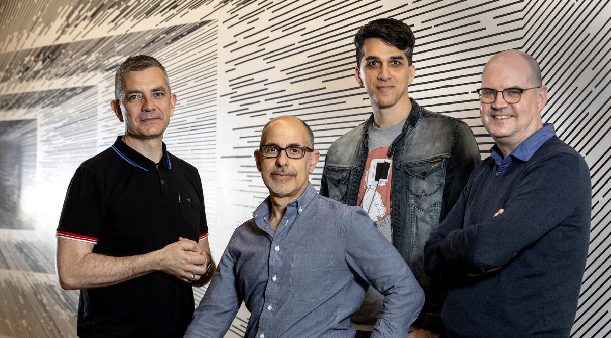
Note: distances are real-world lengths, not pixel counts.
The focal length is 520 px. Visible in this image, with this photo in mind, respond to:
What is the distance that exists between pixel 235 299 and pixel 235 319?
79.3 inches

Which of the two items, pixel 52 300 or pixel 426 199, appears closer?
pixel 426 199

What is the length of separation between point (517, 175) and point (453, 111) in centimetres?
97

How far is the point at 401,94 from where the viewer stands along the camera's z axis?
2156mm

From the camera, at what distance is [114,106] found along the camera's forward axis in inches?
93.2

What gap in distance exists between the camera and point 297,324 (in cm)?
168

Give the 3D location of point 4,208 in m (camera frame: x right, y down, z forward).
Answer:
(-3.47, 0.45, 6.00)

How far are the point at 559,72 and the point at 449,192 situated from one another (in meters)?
0.69

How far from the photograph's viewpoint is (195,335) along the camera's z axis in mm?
1862

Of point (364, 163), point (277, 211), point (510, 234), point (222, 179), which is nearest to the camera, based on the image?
point (510, 234)

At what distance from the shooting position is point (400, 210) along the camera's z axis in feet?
6.80

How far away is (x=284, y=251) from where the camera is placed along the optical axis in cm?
175

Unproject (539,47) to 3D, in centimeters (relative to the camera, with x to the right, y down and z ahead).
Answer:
(99, -51, 219)

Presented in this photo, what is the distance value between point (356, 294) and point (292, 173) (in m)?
0.46

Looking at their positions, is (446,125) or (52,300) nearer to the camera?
(446,125)

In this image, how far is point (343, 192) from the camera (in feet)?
7.54

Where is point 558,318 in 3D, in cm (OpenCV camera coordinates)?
(71, 42, 146)

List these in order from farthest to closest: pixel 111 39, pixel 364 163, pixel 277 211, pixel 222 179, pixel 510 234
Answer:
1. pixel 111 39
2. pixel 222 179
3. pixel 364 163
4. pixel 277 211
5. pixel 510 234

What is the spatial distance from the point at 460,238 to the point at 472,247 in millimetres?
76

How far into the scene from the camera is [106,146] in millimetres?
4977

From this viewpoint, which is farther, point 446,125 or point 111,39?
point 111,39

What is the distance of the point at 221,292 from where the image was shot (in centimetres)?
191

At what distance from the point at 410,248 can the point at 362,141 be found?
0.51 meters
